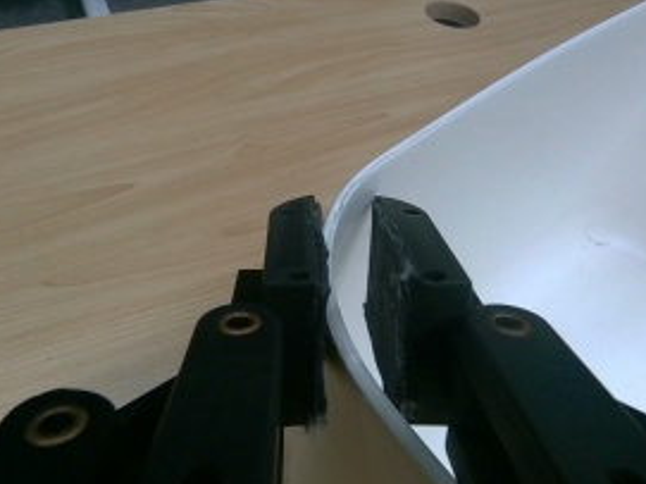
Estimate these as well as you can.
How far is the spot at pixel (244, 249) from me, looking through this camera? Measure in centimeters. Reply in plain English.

The spot at pixel (244, 249) is at a depth of 27.0 cm.

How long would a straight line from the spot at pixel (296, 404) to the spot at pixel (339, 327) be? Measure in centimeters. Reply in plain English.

The straight-line distance between the spot at pixel (296, 404) and the spot at pixel (339, 327) is 1.4 cm.

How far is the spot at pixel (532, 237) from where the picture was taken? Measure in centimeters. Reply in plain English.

From the lens, the spot at pixel (532, 237) is about 24.6 cm away.

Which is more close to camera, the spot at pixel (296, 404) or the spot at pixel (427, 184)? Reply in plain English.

Between the spot at pixel (296, 404) and the spot at pixel (427, 184), the one more in the foreground is the spot at pixel (296, 404).

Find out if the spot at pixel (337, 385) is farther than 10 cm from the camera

no

